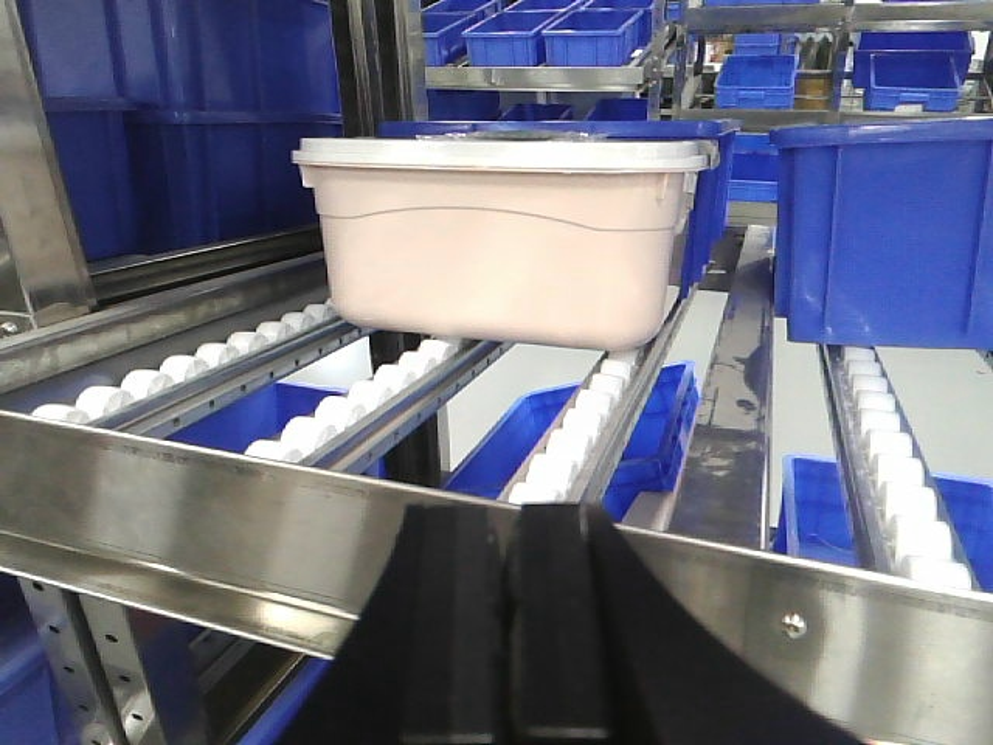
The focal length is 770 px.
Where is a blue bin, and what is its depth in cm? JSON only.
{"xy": [892, 235], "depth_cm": 57.4}
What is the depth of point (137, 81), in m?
0.871
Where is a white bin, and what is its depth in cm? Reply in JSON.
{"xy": [503, 235], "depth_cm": 55.0}
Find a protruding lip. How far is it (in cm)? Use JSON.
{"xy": [497, 154], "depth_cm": 52.0}
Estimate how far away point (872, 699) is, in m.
0.273
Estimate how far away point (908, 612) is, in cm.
26.3
